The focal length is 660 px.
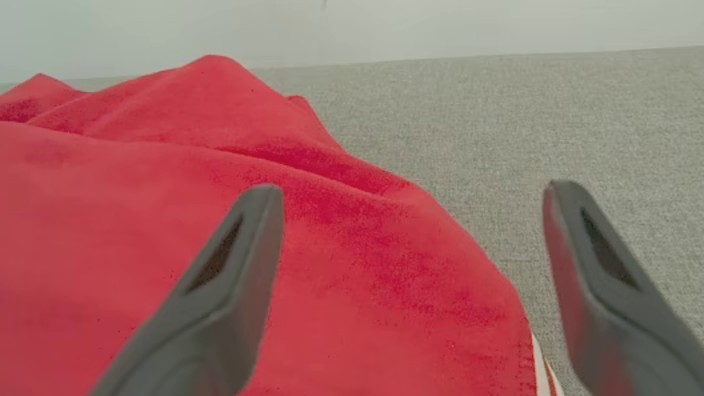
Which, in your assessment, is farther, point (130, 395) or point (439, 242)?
point (439, 242)

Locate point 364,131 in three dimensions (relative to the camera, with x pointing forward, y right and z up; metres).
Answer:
(0.381, 0.009, 0.039)

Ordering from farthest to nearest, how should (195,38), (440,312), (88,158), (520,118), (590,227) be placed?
(195,38) → (520,118) → (88,158) → (440,312) → (590,227)

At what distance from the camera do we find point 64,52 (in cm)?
74.5

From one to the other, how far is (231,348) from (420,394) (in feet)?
0.42

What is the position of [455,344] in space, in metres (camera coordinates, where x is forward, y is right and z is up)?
(0.223, 0.036, -0.050)

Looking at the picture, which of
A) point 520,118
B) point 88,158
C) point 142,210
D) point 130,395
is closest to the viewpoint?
point 130,395

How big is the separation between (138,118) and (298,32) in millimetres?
378

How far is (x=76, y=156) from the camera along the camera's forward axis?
0.30 metres

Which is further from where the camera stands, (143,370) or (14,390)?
(14,390)

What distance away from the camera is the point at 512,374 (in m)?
0.21

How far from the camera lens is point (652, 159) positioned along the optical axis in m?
0.32

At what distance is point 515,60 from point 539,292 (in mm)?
263

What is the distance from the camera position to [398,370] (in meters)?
0.21

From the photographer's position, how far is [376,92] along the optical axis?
43.3cm

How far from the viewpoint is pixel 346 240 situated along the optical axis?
24.9 centimetres

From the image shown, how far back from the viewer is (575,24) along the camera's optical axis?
2.102ft

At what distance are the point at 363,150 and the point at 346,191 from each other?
108mm

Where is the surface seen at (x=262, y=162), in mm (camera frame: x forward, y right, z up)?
(275, -36, 15)

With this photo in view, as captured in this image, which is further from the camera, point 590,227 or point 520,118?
point 520,118

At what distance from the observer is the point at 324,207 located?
0.26 meters

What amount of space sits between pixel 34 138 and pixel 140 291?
0.12m

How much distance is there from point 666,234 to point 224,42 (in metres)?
0.54
